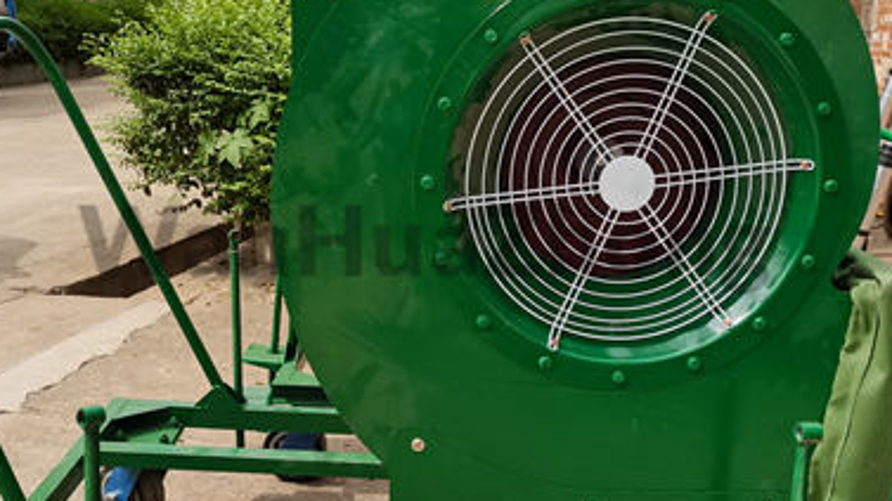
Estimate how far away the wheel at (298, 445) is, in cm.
270.0
